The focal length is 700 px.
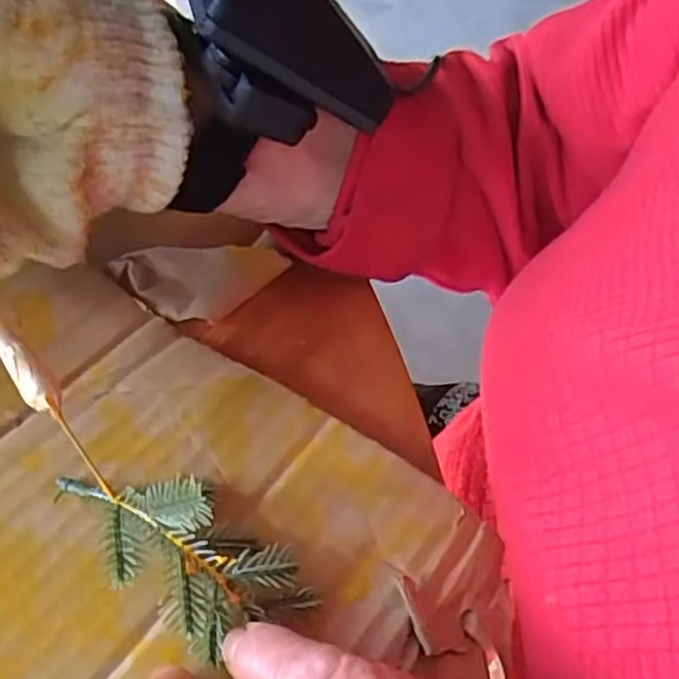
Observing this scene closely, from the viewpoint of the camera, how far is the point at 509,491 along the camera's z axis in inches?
8.96

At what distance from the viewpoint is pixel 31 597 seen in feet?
0.583

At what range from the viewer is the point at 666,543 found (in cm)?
17.8

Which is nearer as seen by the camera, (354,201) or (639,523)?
(639,523)

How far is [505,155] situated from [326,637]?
204 millimetres

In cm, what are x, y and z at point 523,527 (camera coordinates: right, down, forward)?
(5.4, 5.7, 21.5)

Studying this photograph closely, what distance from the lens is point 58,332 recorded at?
0.795 feet

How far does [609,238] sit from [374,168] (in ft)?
0.276

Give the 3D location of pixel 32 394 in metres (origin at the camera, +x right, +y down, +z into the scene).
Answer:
(-0.086, 0.015, 0.185)

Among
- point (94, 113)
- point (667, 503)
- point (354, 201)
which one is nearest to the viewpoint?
point (667, 503)

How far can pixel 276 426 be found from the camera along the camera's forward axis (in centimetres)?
22.9

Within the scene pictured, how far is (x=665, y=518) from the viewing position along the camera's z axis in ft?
0.593

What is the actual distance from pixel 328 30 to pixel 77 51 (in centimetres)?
7.3

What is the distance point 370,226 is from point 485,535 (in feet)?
0.395

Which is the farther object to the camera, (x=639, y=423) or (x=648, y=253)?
(x=648, y=253)

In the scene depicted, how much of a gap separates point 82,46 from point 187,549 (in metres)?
0.142

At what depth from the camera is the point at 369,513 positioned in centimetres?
21.4

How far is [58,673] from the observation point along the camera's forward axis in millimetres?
168

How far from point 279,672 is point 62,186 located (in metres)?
0.152

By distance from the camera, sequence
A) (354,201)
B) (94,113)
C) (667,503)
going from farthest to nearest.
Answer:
(354,201) → (94,113) → (667,503)

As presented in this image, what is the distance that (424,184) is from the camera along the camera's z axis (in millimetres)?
283

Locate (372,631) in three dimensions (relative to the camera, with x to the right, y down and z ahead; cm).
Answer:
(0.9, 8.2, 19.1)

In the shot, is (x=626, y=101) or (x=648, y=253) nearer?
(x=648, y=253)
